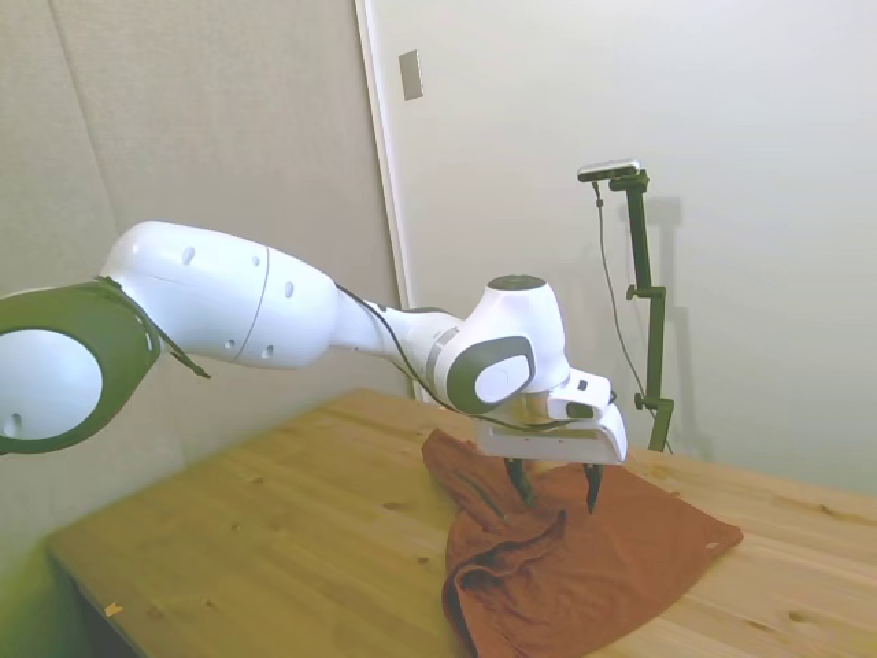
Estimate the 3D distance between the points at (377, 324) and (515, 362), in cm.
16.8
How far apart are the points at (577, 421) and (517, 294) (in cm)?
17.9
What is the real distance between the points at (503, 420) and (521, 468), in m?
0.09
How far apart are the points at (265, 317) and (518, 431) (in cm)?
39.4
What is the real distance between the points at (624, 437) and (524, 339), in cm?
19.0
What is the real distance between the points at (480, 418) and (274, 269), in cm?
37.5
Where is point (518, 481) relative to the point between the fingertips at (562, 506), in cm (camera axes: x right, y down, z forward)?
-6.2, -3.5, -0.3
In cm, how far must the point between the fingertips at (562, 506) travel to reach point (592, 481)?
7.9
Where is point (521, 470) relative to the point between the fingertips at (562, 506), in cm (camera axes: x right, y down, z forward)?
-6.0, -5.4, -1.4
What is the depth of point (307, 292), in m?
0.47
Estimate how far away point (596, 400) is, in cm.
64.6
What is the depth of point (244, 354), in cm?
47.1
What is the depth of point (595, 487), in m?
0.72
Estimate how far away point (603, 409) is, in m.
0.64
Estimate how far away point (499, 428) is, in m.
0.73
